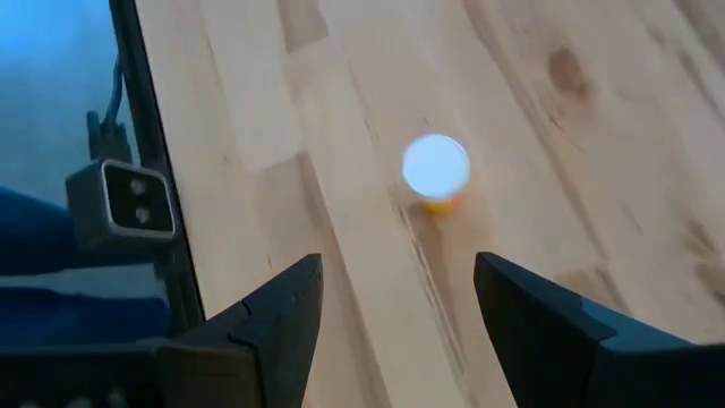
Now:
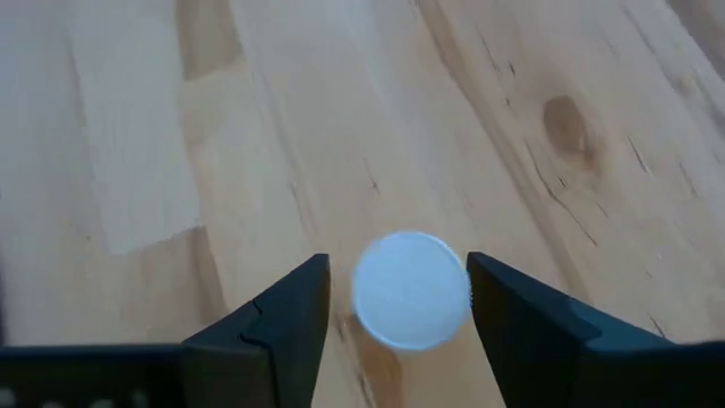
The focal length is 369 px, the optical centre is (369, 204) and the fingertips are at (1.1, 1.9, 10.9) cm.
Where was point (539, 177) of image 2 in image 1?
[543, 109]
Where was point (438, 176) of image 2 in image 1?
[469, 112]
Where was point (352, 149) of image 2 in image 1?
[408, 95]
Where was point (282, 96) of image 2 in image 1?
[356, 59]
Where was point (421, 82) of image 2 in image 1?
[457, 45]
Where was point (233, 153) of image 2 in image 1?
[324, 101]
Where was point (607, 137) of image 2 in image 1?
[597, 79]
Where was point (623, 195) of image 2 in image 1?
[607, 119]
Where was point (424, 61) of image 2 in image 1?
[459, 30]
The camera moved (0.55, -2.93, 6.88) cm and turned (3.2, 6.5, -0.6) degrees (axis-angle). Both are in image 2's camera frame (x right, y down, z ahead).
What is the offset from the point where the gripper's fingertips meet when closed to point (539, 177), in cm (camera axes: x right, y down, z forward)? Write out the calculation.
Match in image 1: (543, 109)
Lens distortion: small
Corrected for the turn = (543, 109) rotated by (-3.2, -6.5, 0.6) degrees = (493, 136)
Parallax in x = 493 - 539 = -46 px
Pixels from centre = 493 - 369 = 124 px
Depth = (focal length × move right - pixels from centre × move ahead) / parallax = (369 × 0.55 - 124 × 6.88) / (-46) = (202.95 - 853.12) / (-46) = -650.17 / (-46) = 14.1 cm
Right of the camera = (x - centre x) × depth / focal length = (539 - 369) × 14.1 / 369 = 6.5 cm
Down from the camera = (y - centre y) × depth / focal length = (177 - 204) × 14.1 / 369 = -1.0 cm
From the fingertips = (right, down, depth) - fingertips = (6.5, -1.0, 14.1) - (1.1, 1.9, 10.9) = (5.4, -2.9, 3.2) cm
Is that point where the fingertips would close? no
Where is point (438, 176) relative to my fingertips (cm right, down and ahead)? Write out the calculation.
Match in image 1: (469, 112)
Lens distortion: small
Corrected for the turn = (469, 112) rotated by (-3.2, -6.5, 0.6) degrees = (425, 136)
Parallax in y = 136 - 176 = -40 px
Pixels from centre = 136 - 204 = -68 px
Depth = (focal length × move down - pixels from centre × move ahead) / parallax = (369 × (-2.93) - (-68) × 6.88) / (-40) = (-1081.17 - (-467.84)) / (-40) = -613.33 / (-40) = 15.3 cm
Right of the camera = (x - centre x) × depth / focal length = (438 - 369) × 15.3 / 369 = 2.9 cm
Down from the camera = (y - centre y) × depth / focal length = (176 - 204) × 15.3 / 369 = -1.2 cm
From the fingertips = (right, down, depth) - fingertips = (2.9, -1.2, 15.3) - (1.1, 1.9, 10.9) = (1.8, -3.1, 4.4) cm
Is that point where the fingertips would close? no
